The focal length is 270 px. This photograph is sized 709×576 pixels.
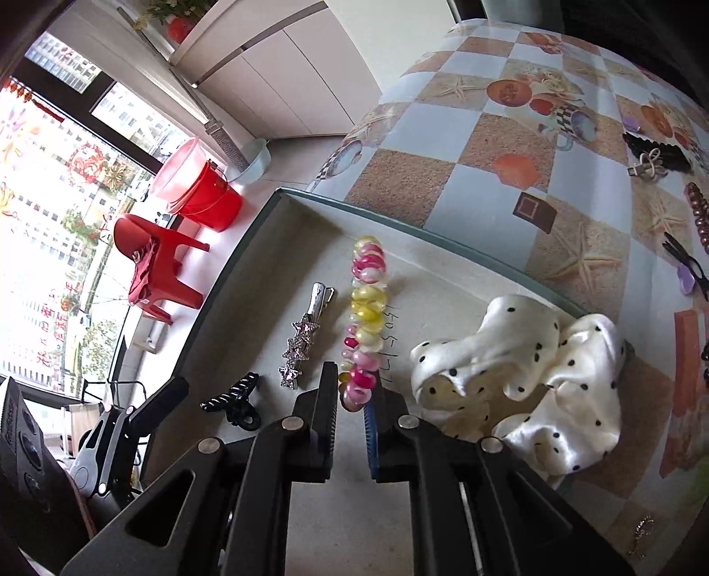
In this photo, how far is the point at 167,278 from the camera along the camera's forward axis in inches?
43.00

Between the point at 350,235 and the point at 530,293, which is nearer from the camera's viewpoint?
the point at 530,293

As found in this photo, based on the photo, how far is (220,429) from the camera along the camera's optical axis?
170mm

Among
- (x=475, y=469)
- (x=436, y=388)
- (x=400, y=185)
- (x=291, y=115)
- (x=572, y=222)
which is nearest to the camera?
(x=475, y=469)

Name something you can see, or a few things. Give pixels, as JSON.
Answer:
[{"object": "beaded bracelet", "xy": [366, 319]}]

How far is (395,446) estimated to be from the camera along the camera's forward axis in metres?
0.072

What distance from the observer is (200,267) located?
135.0 centimetres

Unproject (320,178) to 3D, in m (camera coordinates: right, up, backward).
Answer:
(-0.023, 0.102, -0.206)

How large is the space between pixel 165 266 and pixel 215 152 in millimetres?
737

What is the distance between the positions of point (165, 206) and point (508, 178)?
5.345 ft

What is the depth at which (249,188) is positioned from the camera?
4.497 feet

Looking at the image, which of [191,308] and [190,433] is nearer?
[190,433]

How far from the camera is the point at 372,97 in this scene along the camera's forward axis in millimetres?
721

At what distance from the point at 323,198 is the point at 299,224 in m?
0.044

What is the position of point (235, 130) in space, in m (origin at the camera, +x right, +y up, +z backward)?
(-0.651, 1.004, -1.263)

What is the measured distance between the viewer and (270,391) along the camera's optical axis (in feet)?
0.520

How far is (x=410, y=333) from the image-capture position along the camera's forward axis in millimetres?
132

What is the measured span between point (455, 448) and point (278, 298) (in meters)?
0.142
